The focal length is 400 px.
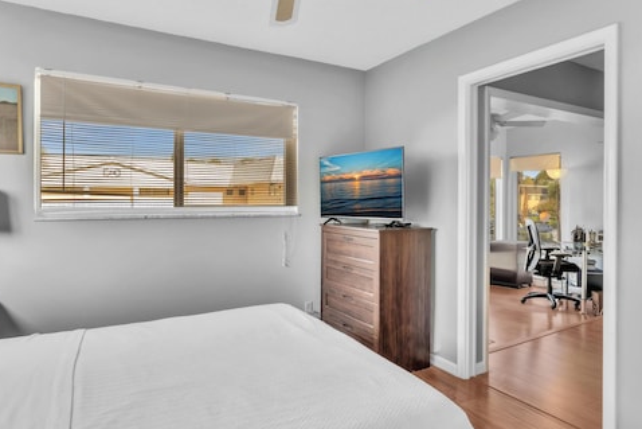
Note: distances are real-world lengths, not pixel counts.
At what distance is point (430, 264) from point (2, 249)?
301 centimetres

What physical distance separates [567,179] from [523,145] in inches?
39.1

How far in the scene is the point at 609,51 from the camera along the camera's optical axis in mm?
2114

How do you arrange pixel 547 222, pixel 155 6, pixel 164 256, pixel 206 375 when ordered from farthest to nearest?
pixel 547 222
pixel 164 256
pixel 155 6
pixel 206 375

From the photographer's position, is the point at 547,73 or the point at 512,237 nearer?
the point at 547,73

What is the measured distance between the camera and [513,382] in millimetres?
2947

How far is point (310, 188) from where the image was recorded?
3.70 meters

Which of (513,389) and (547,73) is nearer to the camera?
(513,389)

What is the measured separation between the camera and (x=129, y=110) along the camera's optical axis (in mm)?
3007

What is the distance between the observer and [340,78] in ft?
12.7

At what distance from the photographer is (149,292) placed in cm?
304

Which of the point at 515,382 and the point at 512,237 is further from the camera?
the point at 512,237

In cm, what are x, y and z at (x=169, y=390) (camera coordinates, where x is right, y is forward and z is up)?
(-55, 148, -64)

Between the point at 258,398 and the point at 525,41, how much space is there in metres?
2.57

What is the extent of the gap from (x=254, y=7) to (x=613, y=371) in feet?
9.80

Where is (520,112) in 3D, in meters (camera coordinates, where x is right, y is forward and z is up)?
(2.08, 4.19, 1.07)

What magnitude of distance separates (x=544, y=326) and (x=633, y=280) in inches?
94.9

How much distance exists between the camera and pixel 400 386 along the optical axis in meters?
1.47

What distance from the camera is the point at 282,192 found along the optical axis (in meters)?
3.64

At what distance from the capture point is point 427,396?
1418 millimetres

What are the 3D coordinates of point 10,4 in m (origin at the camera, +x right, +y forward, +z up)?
(-2.01, 2.62, 1.36)

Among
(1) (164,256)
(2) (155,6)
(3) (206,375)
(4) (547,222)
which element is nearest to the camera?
(3) (206,375)

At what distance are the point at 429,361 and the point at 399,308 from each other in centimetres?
59
